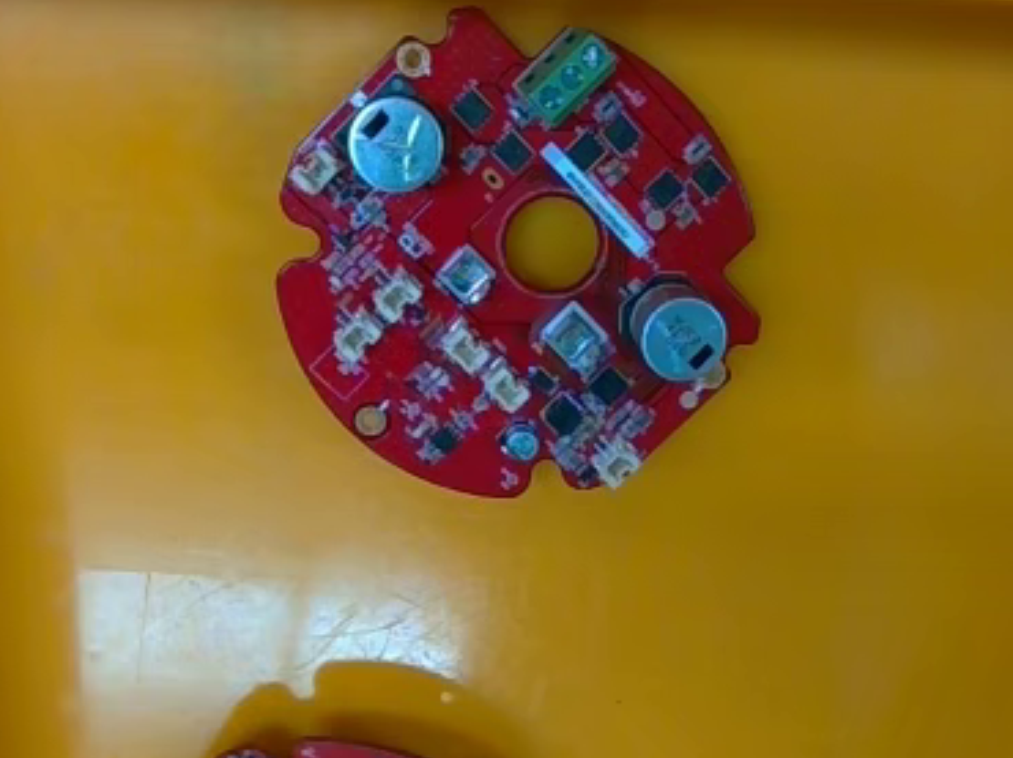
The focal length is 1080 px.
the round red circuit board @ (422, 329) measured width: 0.091 m.
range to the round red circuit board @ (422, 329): 0.210 m.
